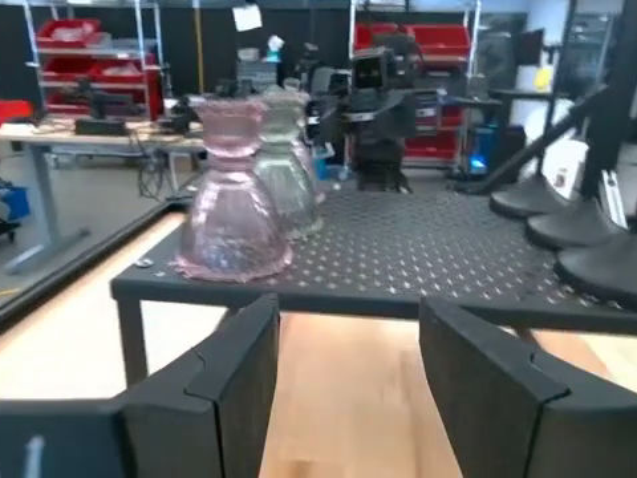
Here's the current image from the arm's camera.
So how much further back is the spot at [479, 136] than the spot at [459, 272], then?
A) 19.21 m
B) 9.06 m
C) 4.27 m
C)
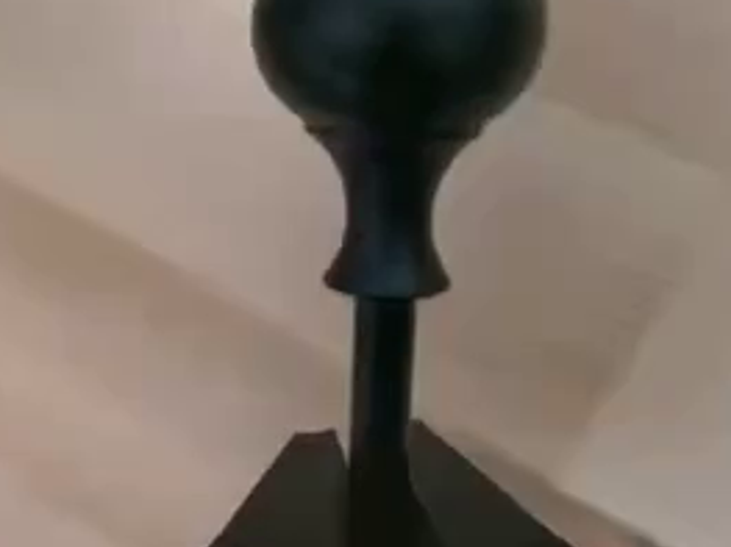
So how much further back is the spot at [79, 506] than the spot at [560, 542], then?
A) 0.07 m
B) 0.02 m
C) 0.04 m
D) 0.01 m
A)
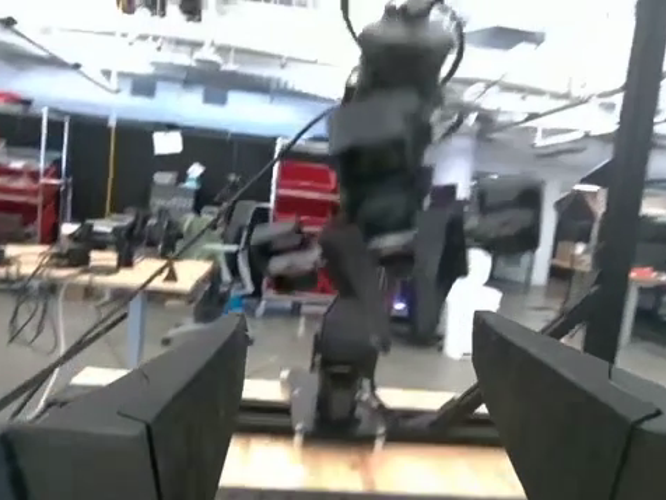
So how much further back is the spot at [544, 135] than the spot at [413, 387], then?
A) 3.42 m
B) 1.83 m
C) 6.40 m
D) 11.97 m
B)
